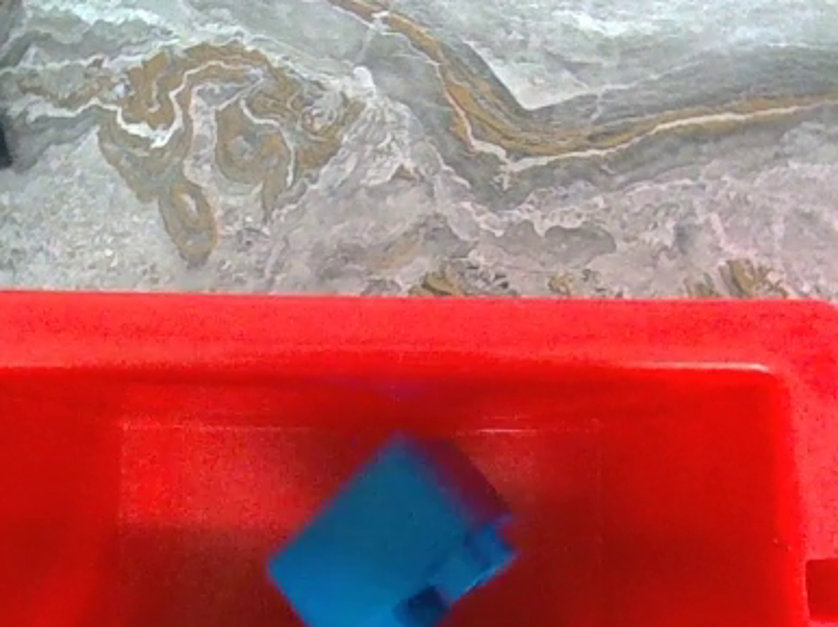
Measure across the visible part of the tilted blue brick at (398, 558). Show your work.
Actual size ≈ 2.7 cm
Endpoints: (339, 486), (444, 613)
Size in the image = √((444 − 339)² + (613 − 486)²) = 165 px
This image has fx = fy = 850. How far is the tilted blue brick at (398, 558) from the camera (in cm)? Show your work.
Distance = focal length × actual size / size in the image = 850 × 2.7 / 165 = 13.9 cm
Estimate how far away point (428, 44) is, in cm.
18.9
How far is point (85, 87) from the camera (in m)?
0.185
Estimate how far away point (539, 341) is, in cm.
10.3
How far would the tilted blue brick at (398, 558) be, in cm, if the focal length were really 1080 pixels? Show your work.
Distance = focal length × actual size / size in the image = 1080 × 2.7 / 165 = 17.7 cm
